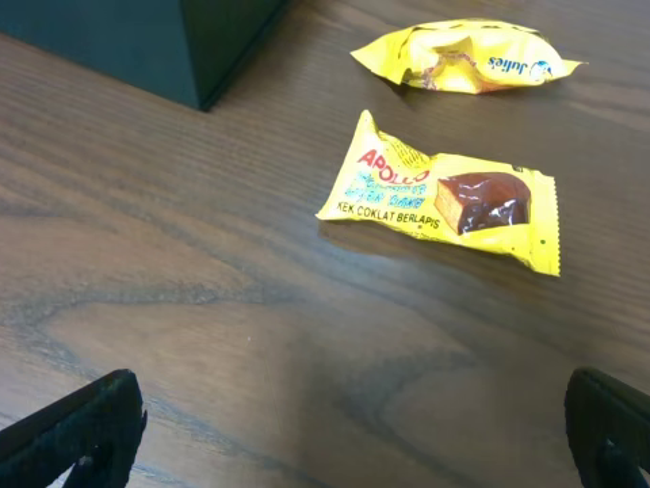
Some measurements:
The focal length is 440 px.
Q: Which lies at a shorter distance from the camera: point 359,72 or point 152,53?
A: I'd say point 152,53.
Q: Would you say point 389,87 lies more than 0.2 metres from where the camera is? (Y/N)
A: Y.
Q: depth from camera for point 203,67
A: I'd estimate 0.213 metres.
